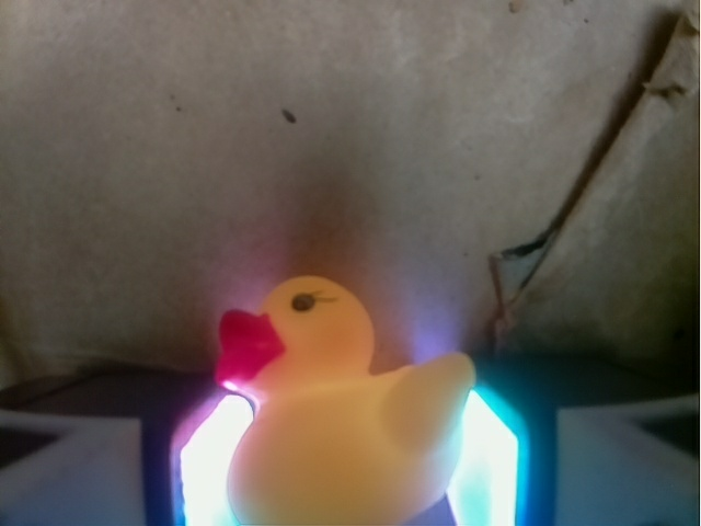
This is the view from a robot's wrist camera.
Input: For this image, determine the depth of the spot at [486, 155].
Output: 4.9 cm
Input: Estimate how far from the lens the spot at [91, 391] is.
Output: 5.0 cm
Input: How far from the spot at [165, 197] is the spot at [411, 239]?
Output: 3.5 cm
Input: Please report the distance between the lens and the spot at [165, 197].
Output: 5.0 cm
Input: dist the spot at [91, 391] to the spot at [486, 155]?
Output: 6.5 cm
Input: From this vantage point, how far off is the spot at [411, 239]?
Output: 5.3 cm
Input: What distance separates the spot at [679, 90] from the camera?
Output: 4.3 cm
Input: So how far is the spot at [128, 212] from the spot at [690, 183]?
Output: 8.4 cm
